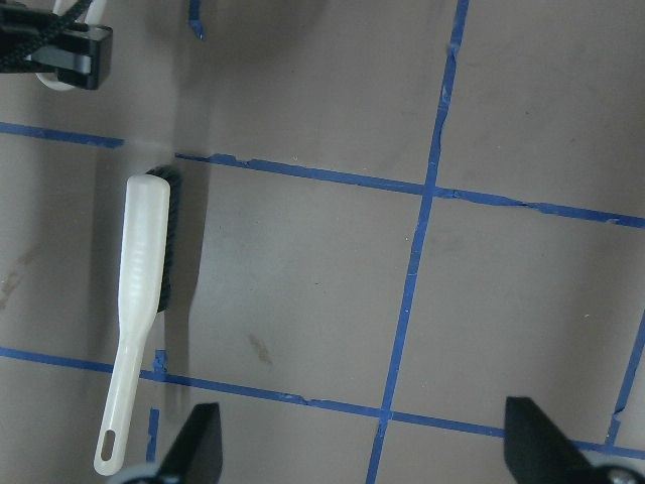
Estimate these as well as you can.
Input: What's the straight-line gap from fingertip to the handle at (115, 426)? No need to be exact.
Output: 35 cm
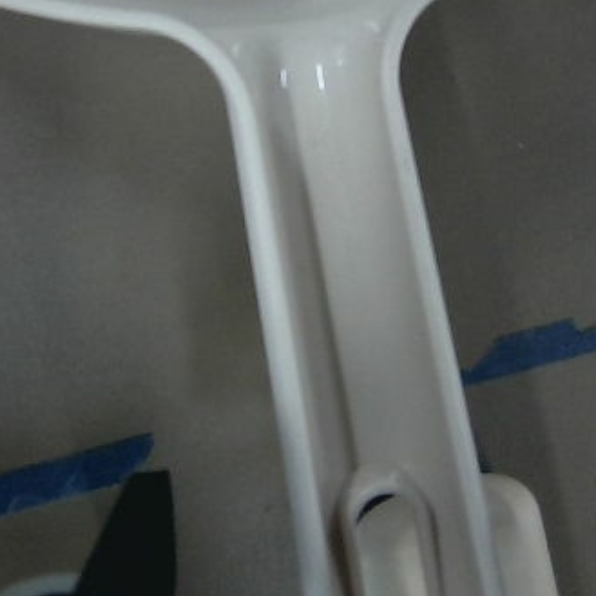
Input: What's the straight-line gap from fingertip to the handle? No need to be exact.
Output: 4 cm
